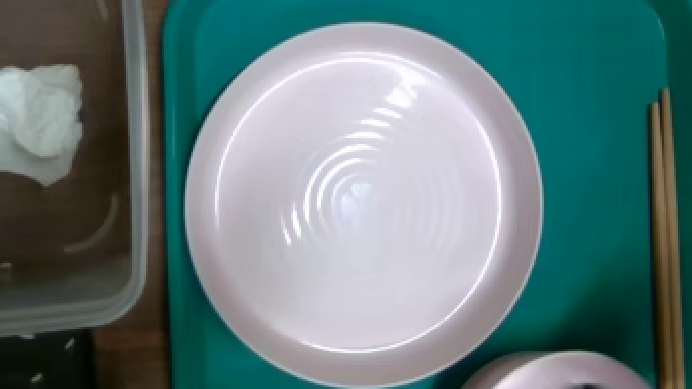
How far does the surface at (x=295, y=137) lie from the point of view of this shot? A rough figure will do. Roughly 34 centimeters from the viewpoint.
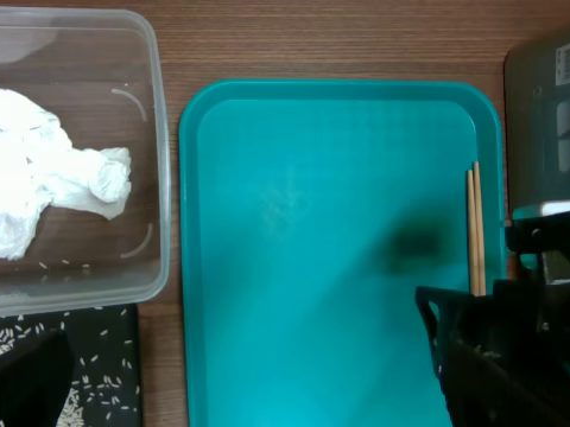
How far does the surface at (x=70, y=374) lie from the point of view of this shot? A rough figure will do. Roughly 9 centimeters from the viewpoint.
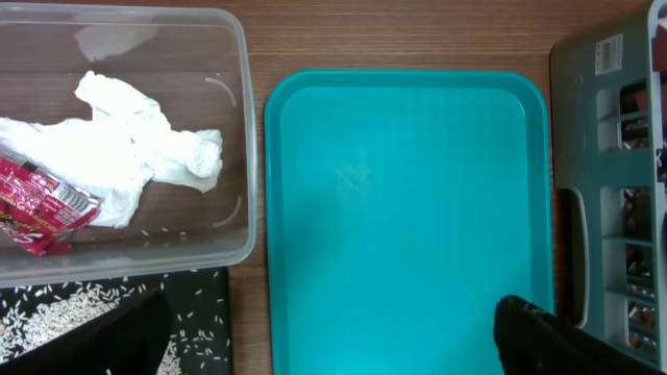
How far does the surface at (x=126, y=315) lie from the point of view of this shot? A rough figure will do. Roughly 8 centimeters from the viewpoint.
